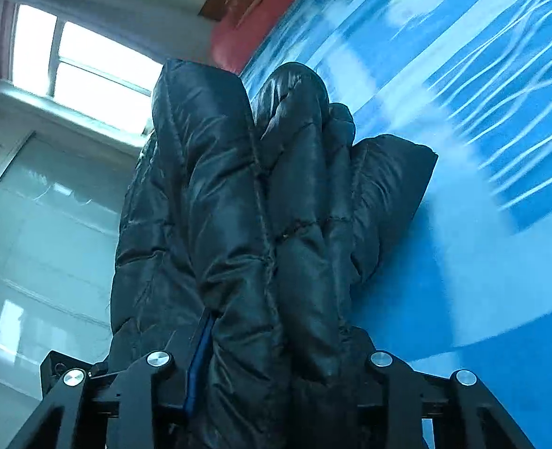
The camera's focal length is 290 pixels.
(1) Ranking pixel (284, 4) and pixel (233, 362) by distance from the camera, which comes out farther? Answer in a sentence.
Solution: Of pixel (284, 4) and pixel (233, 362), the one sitting further away is pixel (284, 4).
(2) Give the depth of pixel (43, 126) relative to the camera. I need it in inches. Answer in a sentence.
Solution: The estimated depth of pixel (43, 126) from the camera is 70.6 inches.
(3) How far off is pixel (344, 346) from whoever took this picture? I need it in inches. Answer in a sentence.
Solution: In camera coordinates, pixel (344, 346) has a depth of 3.3 inches.
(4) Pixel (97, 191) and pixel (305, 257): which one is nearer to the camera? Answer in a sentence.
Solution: Out of pixel (97, 191) and pixel (305, 257), closest to the camera is pixel (305, 257).
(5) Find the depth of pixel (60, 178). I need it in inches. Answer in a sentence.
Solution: From where the picture was taken, pixel (60, 178) is about 77.5 inches away.
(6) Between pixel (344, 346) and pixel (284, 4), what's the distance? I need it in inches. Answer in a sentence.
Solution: The vector from pixel (344, 346) to pixel (284, 4) has a length of 50.0 inches.
